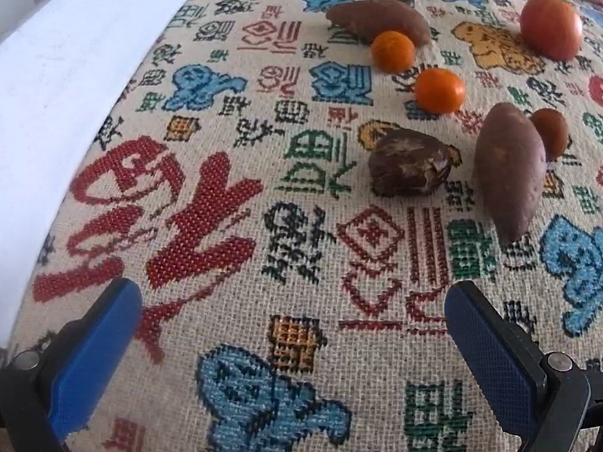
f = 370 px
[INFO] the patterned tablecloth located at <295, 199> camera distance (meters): 0.181
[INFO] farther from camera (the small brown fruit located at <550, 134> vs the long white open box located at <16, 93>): small brown fruit
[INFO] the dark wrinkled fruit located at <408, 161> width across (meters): 0.040
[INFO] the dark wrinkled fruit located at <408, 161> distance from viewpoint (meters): 0.158
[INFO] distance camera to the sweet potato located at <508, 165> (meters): 0.148
